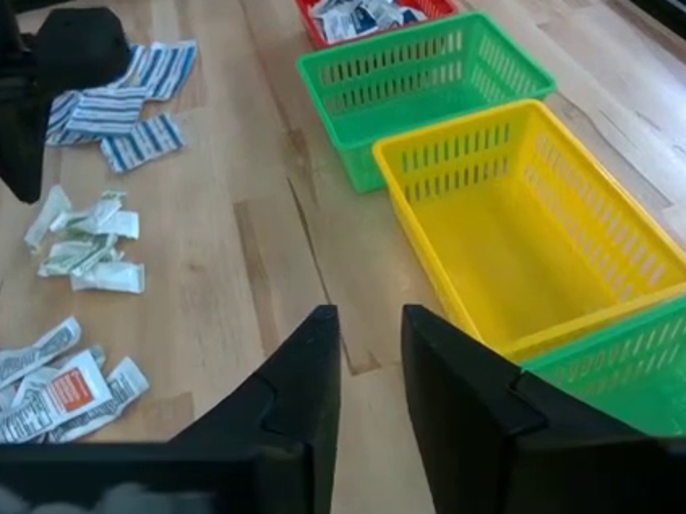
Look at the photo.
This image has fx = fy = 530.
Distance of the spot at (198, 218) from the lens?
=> Approximately 37.5cm.
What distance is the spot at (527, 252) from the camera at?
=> Approximately 32.9cm.
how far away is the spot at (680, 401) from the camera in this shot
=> Approximately 26.6cm.
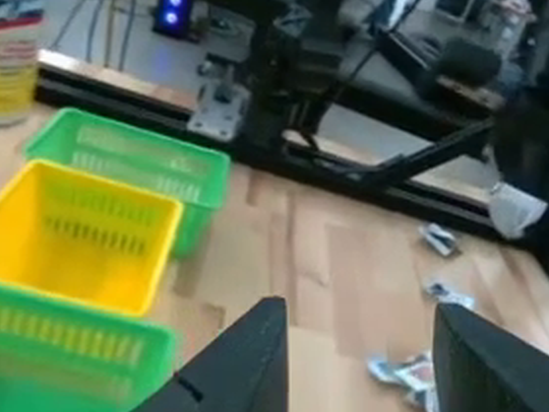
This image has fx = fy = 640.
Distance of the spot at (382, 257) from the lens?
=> Approximately 63.7cm.
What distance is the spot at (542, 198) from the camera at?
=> Approximately 40.8cm.
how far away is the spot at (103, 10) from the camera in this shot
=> Approximately 127.5cm.
